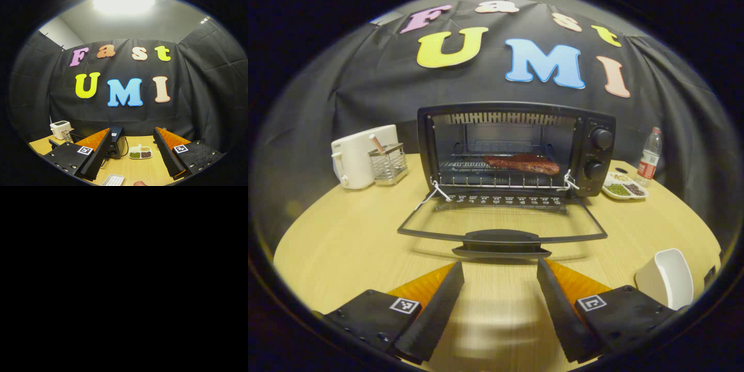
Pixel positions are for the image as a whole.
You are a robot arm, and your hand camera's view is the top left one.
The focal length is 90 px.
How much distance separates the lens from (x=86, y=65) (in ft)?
3.040

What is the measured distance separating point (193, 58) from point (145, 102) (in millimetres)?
830

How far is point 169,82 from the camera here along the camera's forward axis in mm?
843

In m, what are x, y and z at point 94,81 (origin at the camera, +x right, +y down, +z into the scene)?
(-0.340, -0.154, 0.890)

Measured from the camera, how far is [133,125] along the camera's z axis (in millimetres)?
796

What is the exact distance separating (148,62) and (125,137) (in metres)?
0.975

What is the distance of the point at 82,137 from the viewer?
16.42 inches

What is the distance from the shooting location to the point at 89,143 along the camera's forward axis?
3.45 inches

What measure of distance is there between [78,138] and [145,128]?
651mm

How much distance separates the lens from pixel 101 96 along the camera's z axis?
87.1 cm

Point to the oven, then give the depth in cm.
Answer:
[117,143], 37.5 cm

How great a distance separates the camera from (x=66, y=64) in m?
0.941

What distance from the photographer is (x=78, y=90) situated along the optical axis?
87.9 centimetres

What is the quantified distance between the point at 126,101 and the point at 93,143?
0.767 meters

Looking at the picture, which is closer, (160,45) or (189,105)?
(189,105)

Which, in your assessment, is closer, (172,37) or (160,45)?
(160,45)

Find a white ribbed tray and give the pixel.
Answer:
(112, 180)

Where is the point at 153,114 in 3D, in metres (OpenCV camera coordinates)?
(0.303, 0.259, 0.798)

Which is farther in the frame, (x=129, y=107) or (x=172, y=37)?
(x=172, y=37)
